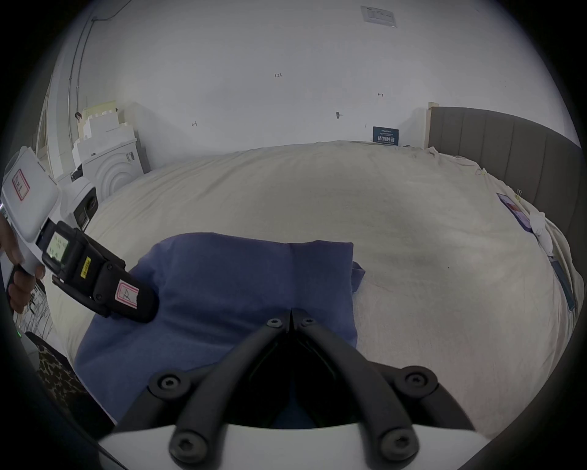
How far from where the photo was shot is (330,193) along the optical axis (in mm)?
286

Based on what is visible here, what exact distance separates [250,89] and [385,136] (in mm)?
891

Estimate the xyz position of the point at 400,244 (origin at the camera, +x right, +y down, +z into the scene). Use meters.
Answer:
(0.122, 0.010, 0.176)

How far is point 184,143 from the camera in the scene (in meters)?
1.034

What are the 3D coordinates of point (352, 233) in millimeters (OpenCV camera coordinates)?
(69, -2, 198)

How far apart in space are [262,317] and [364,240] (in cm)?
13.7

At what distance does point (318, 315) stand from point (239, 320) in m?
0.055

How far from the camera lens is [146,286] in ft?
0.403

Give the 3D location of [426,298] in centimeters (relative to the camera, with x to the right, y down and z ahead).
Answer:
(11.8, 5.6, 11.9)

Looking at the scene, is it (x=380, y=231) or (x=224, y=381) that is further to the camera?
(x=380, y=231)

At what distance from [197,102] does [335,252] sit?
1.372m

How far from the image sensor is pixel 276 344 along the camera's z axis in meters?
0.071

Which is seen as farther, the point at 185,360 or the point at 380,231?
the point at 380,231

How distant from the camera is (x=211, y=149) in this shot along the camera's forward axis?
105.8 centimetres

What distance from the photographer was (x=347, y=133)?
911 mm

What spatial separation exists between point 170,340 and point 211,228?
0.536 feet

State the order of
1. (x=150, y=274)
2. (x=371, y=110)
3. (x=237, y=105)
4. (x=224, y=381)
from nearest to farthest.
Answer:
(x=224, y=381), (x=150, y=274), (x=371, y=110), (x=237, y=105)

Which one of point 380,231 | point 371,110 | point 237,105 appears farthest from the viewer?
point 237,105

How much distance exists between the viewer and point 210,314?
4.36 inches

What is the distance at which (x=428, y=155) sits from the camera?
1.856ft

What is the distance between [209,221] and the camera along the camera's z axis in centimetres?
24.4

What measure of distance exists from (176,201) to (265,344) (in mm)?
388
